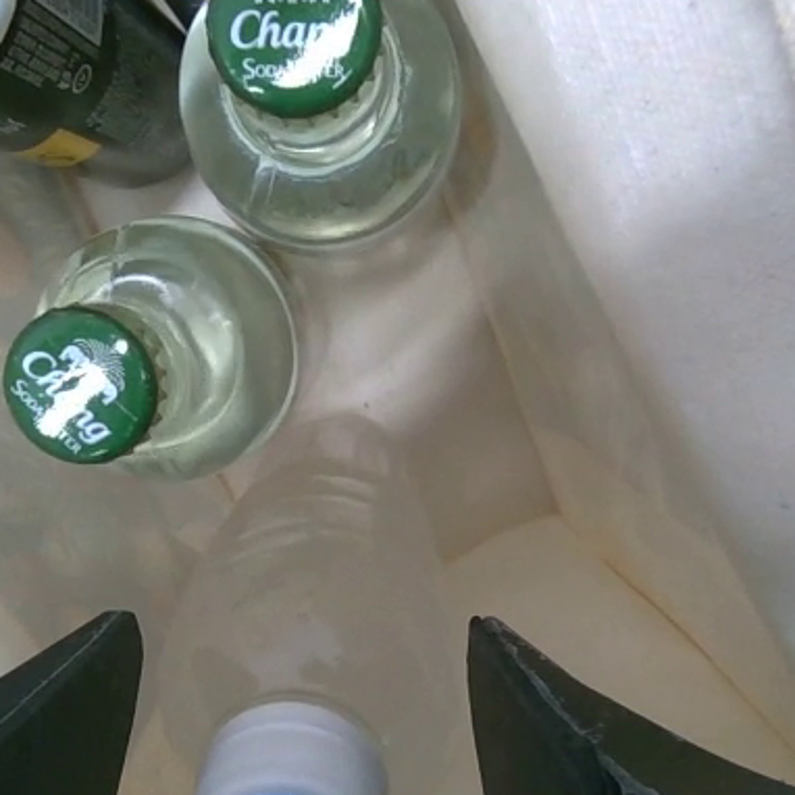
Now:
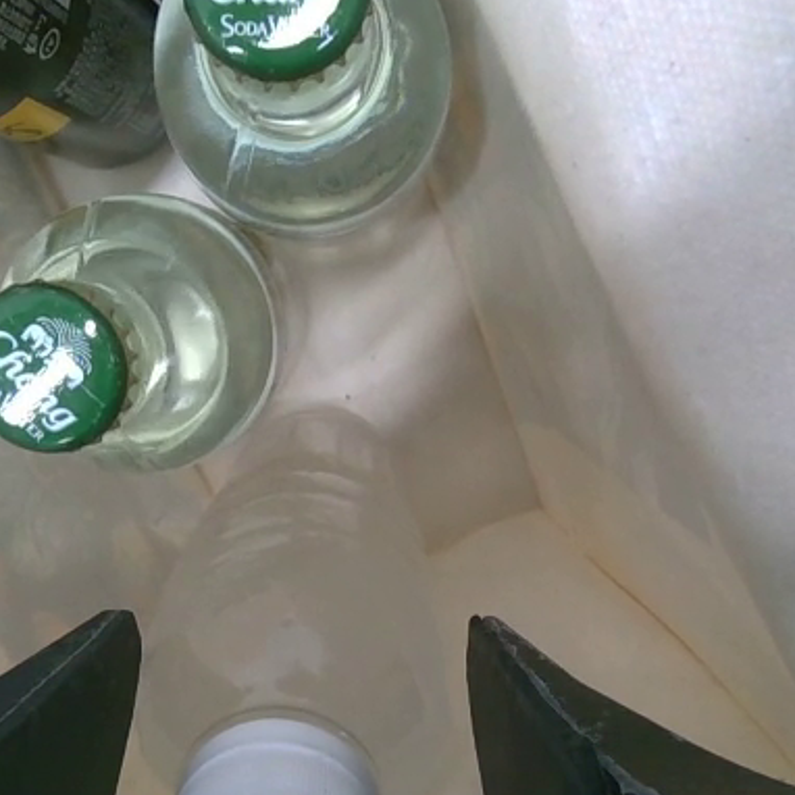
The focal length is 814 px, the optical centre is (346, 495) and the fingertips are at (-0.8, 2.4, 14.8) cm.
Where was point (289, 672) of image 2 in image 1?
[303, 662]
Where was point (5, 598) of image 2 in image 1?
[34, 592]
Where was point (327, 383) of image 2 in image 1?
[346, 393]
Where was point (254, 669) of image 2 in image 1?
[271, 657]
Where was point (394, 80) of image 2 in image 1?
[405, 111]
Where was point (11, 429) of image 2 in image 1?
[49, 442]
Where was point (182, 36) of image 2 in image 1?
[206, 72]
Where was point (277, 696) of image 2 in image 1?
[292, 682]
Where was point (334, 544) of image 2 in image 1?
[349, 543]
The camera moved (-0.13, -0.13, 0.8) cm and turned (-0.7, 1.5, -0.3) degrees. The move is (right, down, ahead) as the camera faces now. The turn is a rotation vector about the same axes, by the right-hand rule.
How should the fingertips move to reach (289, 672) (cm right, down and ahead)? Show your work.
Same point in image 1: (303, 662)
Lens distortion: small, but the point shifts too little to triangulate reliably
Depth by eye ≈ 13.6 cm
Right of the camera = (x - centre x) * depth / focal length = (289 - 346) * 13.6 / 814 = -1.0 cm
Down from the camera = (y - centre y) * depth / focal length = (672 - 495) * 13.6 / 814 = 3.0 cm
Offset = (right, down, depth) - fingertips = (-1.0, 3.0, 13.6) - (-0.8, 2.4, 14.8) = (-0.2, 0.6, -1.2) cm
If I closed now, would that point be between the fingertips? yes
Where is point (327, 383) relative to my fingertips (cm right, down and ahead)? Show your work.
Same point in image 1: (346, 393)
Lens distortion: small
Without the rotation = (346, 393) rotated by (0.7, -1.5, 0.3) degrees = (325, 383)
Parallax in x = 325 - 327 = -2 px, too small to triangulate
Depth by eye ≈ 29.0 cm
Right of the camera = (x - centre x) * depth / focal length = (327 - 346) * 29.0 / 814 = -0.7 cm
Down from the camera = (y - centre y) * depth / focal length = (383 - 495) * 29.0 / 814 = -4.0 cm
Offset = (right, down, depth) - fingertips = (-0.7, -4.0, 29.0) - (-0.8, 2.4, 14.8) = (0.1, -6.4, 14.2) cm
If I closed now, would that point be between the fingertips? no
